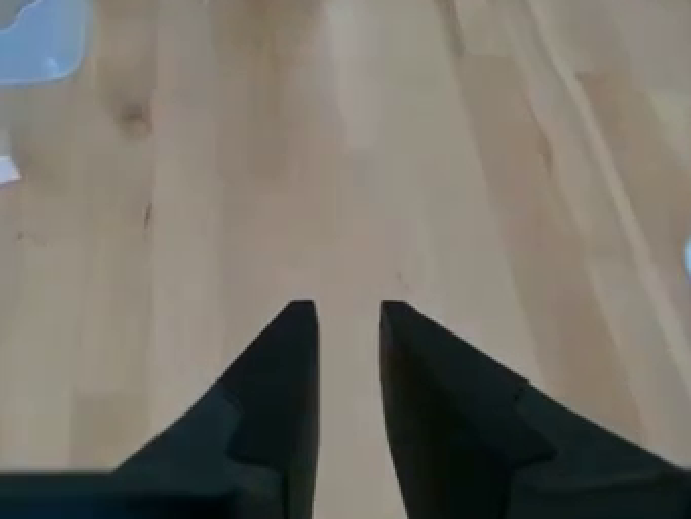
Prompt: I want the depth gap: how far behind the spot at (321, 242) is the spot at (232, 57) in cm?
Response: Looks like 7.5 centimetres.

Prompt: i need the depth for the spot at (7, 248)
(Unit: cm)
Response: Close to 43.0 centimetres.

Prompt: Guess how far the spot at (617, 288) is from the lens. (Unit: cm)
Response: Its depth is about 44.4 centimetres.

Prompt: For this image, determine the depth of the spot at (100, 132). (Unit: cm)
Response: 48.0 centimetres.

Prompt: What's the straight distance from the spot at (100, 132) over to the spot at (7, 248) in cm?
Response: Somewhere around 11.1 centimetres.

